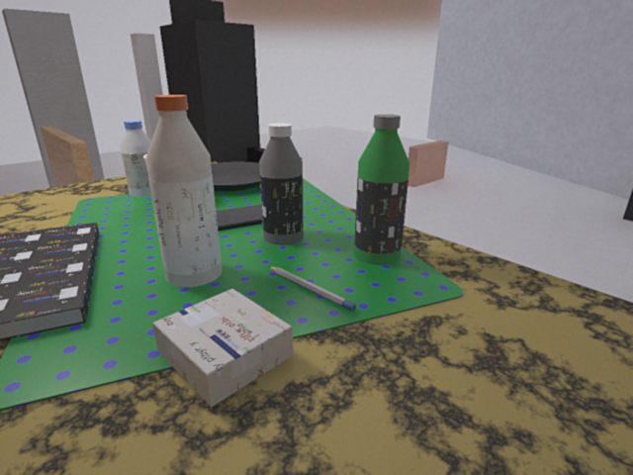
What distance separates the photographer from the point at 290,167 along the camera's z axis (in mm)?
501

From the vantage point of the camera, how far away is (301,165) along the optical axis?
51.6cm

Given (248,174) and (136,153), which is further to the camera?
(248,174)

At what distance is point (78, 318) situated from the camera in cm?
37.2

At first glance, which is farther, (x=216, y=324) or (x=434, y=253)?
(x=434, y=253)

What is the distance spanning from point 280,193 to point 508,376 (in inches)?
12.89

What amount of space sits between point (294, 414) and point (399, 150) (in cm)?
29.8

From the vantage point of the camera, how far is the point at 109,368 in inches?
12.49

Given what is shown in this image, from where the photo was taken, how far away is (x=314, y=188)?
0.797 m

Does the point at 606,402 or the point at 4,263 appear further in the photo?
the point at 4,263

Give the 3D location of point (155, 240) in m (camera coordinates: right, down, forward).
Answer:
(-0.226, 0.005, 0.552)

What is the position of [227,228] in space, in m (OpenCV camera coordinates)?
(-0.133, -0.014, 0.589)

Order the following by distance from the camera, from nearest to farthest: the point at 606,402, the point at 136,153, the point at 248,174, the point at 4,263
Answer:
the point at 606,402, the point at 4,263, the point at 136,153, the point at 248,174

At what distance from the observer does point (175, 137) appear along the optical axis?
0.384 m

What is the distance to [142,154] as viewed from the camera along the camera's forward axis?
0.717m

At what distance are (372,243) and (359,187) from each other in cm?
7.0

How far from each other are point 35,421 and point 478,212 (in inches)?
108.36

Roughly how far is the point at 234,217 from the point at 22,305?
30.4 cm

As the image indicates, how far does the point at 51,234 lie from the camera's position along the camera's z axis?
529 millimetres

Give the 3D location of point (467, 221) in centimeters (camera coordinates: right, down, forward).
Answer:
(96.8, -10.5, 252.4)

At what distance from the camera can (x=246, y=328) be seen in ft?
1.042

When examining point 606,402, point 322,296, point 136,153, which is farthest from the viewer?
point 136,153

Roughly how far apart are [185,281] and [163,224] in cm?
6.8
